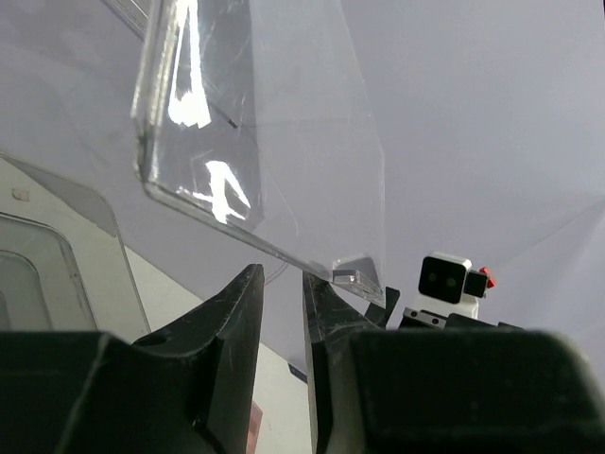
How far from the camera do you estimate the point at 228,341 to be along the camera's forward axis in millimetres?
89

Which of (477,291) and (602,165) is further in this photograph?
(602,165)

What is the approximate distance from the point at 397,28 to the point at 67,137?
0.522 m

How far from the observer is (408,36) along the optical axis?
574 millimetres

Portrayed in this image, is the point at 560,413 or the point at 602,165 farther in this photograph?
the point at 602,165

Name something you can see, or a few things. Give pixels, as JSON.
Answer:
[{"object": "lid", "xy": [255, 123]}]

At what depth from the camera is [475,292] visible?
348mm

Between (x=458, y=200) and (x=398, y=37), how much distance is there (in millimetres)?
379

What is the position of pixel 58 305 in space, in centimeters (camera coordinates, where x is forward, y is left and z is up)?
(38.2, 24.7, -7.7)

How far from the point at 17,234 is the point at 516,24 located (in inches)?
30.19

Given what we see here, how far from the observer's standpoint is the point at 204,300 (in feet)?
2.599

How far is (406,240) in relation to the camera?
834 millimetres

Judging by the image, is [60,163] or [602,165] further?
[602,165]

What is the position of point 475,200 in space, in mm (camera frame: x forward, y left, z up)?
(812, -397, 67)

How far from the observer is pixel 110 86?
0.514 metres

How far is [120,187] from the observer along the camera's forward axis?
1.981 ft

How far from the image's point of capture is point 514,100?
0.687m

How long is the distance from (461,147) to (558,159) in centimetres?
26.2
